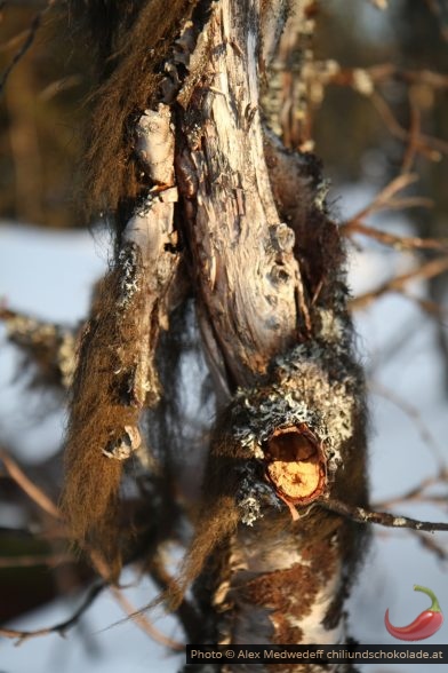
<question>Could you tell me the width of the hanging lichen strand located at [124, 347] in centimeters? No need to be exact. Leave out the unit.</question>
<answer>3</answer>
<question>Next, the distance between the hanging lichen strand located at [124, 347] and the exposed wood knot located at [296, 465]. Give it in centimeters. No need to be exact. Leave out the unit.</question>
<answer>10</answer>
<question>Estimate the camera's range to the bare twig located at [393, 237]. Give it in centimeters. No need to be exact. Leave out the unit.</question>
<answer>80</answer>
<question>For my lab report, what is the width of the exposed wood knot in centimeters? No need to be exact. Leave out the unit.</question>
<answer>3</answer>
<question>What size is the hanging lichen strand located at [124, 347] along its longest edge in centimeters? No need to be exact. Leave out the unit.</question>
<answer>20</answer>
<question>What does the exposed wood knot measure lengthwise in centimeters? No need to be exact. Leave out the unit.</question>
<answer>4</answer>
